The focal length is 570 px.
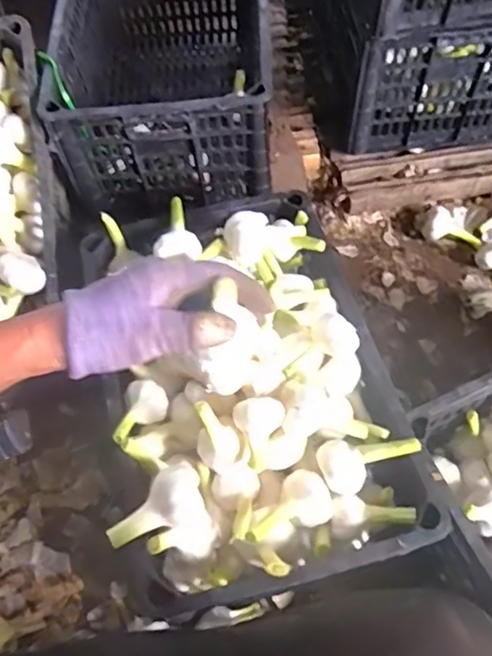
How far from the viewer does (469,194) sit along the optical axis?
0.978 meters

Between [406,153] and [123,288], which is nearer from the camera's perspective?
[123,288]

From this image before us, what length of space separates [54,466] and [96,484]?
0.068m

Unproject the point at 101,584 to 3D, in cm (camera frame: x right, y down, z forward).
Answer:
(-17.9, 31.5, 72.3)

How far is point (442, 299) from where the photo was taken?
920mm

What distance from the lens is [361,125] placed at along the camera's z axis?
2.909 feet

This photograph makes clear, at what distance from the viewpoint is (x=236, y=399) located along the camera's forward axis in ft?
1.892

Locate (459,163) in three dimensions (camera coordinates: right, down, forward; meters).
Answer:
(0.364, -0.284, 0.967)

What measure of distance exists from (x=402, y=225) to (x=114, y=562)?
0.695 meters

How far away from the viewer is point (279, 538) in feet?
1.871

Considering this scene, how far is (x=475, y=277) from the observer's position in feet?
3.059

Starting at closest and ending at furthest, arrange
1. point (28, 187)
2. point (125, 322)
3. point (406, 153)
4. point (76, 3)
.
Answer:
point (125, 322) < point (28, 187) < point (76, 3) < point (406, 153)

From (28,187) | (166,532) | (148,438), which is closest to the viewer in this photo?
(166,532)

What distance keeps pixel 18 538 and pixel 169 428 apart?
0.948 ft

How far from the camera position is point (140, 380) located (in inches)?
24.39

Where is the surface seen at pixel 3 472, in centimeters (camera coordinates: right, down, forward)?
(-33.6, 19.7, 79.5)

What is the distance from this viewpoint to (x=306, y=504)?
0.565 meters

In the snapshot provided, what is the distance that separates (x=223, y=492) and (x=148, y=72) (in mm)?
776

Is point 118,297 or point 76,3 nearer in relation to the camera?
point 118,297

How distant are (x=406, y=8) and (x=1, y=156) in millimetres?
567

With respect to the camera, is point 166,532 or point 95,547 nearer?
point 166,532

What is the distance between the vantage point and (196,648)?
1.071 ft

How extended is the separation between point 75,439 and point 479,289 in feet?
2.156
